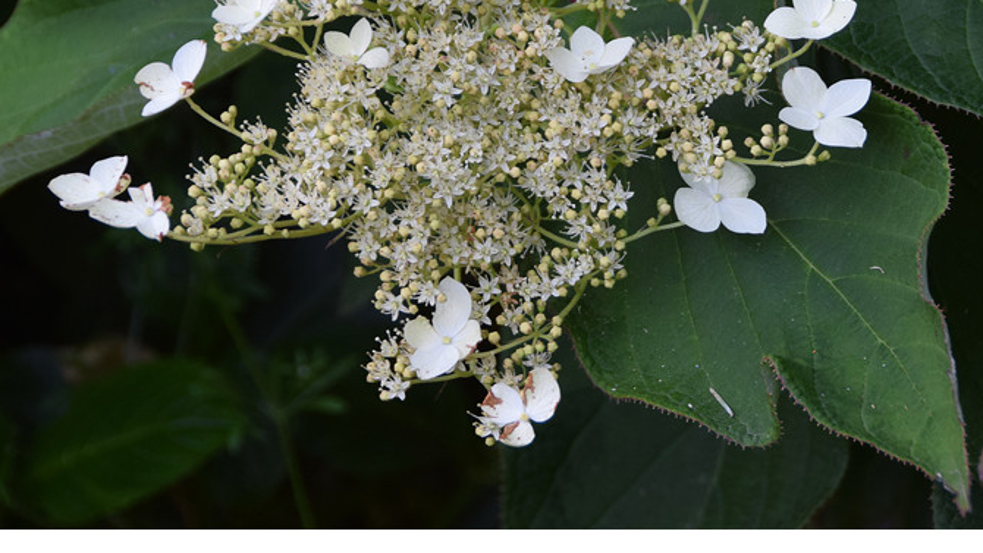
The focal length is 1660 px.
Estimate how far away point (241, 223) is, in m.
0.404
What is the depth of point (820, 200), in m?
0.423
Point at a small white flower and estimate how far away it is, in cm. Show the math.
Position in the image: (443, 333)
Endpoints: (423, 379), (465, 288)
Apparent span = √((465 - 423)² + (379 - 288)²) = 100 px
True span ≈ 2.4 cm
Depth = focal length · true span / apparent span = 1660 · 2.4 / 100 = 39.8 cm
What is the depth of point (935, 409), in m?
0.387
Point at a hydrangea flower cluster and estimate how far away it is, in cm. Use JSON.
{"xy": [484, 47], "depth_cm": 40.4}
